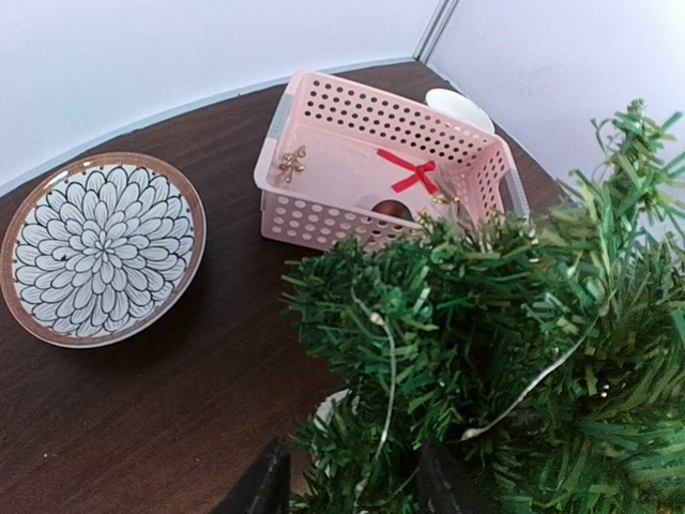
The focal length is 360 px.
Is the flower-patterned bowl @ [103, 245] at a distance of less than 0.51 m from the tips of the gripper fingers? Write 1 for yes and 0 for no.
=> 1
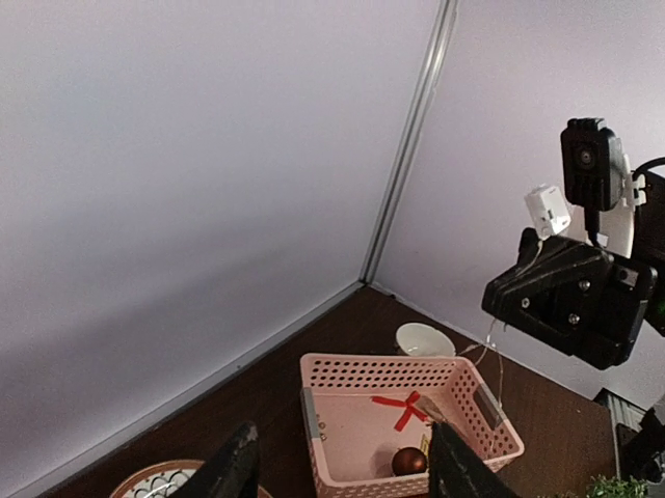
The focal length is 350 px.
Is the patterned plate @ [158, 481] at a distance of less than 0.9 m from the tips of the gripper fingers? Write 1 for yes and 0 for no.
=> 1
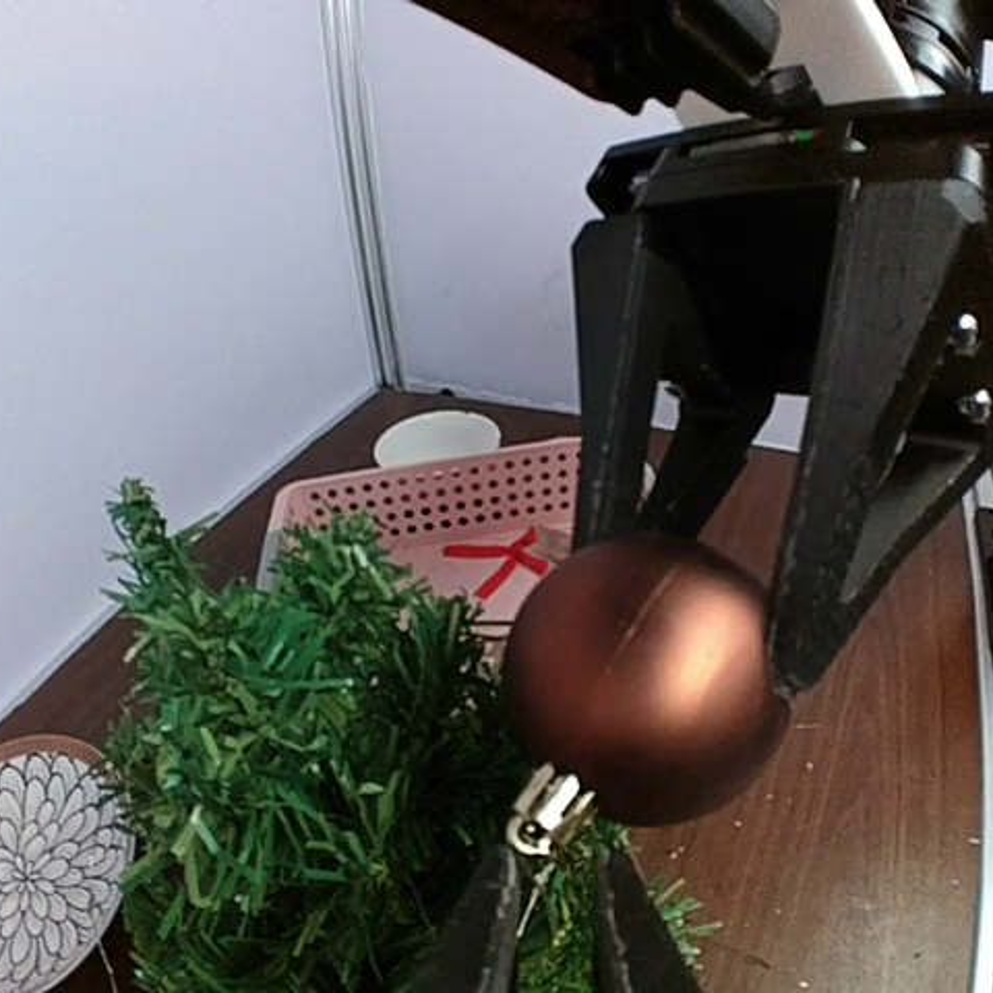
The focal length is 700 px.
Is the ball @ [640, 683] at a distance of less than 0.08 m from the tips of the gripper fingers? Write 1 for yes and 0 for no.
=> 1
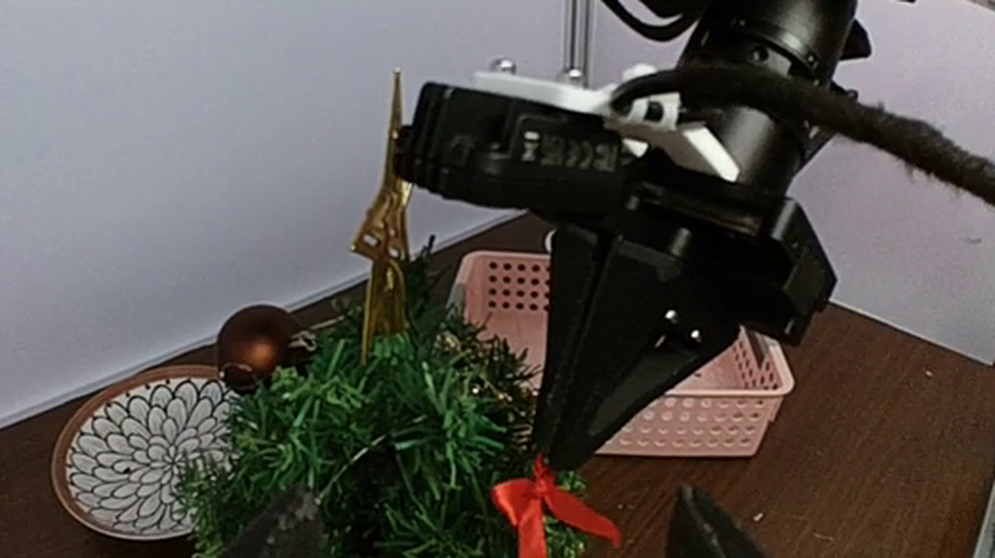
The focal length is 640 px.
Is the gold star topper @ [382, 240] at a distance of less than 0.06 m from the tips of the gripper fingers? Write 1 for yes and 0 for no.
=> 0
